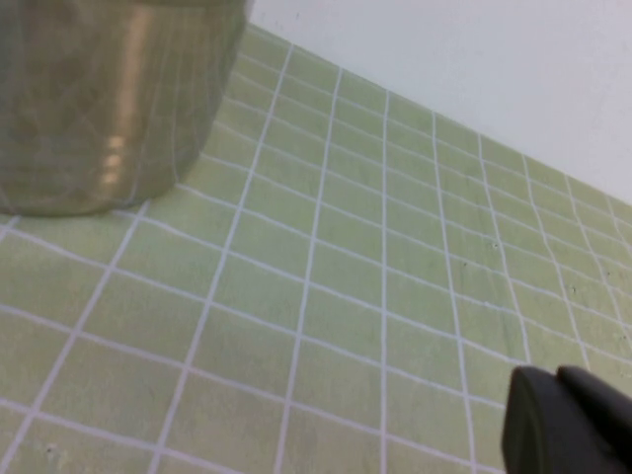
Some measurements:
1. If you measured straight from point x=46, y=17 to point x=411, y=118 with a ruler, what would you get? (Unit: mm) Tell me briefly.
approx 393 mm
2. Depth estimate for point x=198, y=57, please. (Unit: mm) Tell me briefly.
Looks like 262 mm.
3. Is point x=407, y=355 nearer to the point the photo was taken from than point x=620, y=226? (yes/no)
yes
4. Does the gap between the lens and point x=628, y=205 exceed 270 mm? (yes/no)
yes
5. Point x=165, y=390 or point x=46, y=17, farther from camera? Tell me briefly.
Point x=165, y=390 is deeper.
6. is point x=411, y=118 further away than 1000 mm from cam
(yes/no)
no
